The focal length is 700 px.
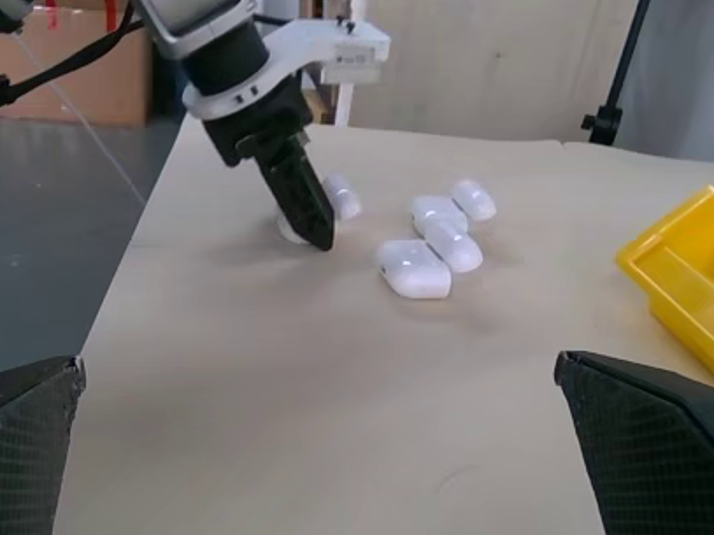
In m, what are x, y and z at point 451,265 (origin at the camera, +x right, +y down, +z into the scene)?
(0.058, -0.001, 0.443)

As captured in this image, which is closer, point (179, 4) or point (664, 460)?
point (664, 460)

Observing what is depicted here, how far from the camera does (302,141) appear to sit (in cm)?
45.0

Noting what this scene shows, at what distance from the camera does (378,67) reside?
44.7 cm

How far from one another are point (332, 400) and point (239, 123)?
0.613ft

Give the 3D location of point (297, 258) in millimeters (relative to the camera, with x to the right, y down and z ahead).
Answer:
(-41, -6, 468)

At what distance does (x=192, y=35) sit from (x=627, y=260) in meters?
0.304

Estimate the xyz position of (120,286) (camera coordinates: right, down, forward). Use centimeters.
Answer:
(-14.0, 1.1, 39.5)

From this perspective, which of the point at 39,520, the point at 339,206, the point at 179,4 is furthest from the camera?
the point at 339,206

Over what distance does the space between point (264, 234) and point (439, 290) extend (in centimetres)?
14.1

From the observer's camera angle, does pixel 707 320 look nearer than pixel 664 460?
No

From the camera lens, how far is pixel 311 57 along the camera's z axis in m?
0.426

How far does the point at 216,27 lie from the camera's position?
0.385 metres

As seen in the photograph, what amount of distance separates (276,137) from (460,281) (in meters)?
0.156

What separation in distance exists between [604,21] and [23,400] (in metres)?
1.127

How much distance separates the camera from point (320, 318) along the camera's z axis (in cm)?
39.9

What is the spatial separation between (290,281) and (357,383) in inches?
4.42

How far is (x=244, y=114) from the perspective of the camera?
1.371 feet

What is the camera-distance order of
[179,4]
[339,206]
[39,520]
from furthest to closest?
[339,206], [179,4], [39,520]

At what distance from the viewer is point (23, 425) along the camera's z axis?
0.241ft

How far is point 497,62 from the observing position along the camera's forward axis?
1072mm

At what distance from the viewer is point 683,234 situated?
0.468 meters

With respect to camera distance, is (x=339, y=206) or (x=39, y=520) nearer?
(x=39, y=520)
